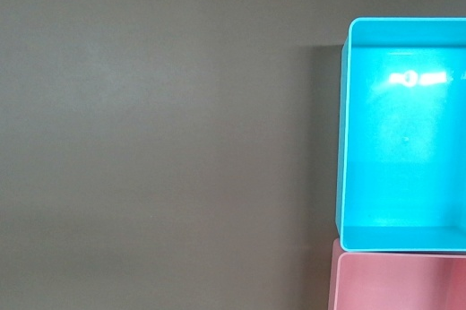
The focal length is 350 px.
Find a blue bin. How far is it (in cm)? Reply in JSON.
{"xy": [432, 87], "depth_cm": 56.2}
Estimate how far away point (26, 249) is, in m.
0.626
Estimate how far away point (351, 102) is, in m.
0.568
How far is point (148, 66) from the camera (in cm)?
55.6
